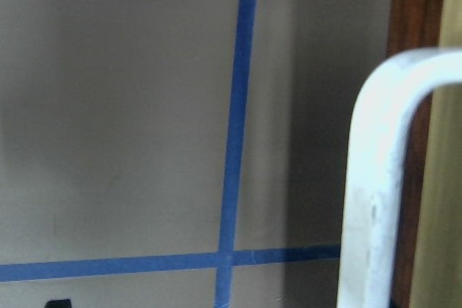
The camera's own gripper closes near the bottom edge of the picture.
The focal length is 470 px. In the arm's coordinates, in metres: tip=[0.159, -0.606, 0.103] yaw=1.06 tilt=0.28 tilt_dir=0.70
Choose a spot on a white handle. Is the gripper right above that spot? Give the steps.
White handle: pixel (374, 199)
Where the gripper would land: (146, 201)
Error right in the image ≈ 0.040 m
Error up in the image ≈ 0.043 m
Image right, in the arm's axes = (cos(yaw), sin(yaw)) = (cos(1.06), sin(1.06)) = (0.489, 0.872)
Image up, in the arm's axes = (-sin(yaw), cos(yaw)) = (-0.872, 0.489)
Move = error right * image right + error up * image up = 0.040 * (0.489, 0.872) + 0.043 * (-0.872, 0.489) = (-0.018, 0.056) m
New position = tip + move = (0.159, -0.606) + (-0.018, 0.056) = (0.141, -0.550) m
Length of the move = sqrt((-0.018)^2 + 0.056^2) = 0.059 m
Lined up (within 0.02 m)? 0.059 >= 0.02, so no
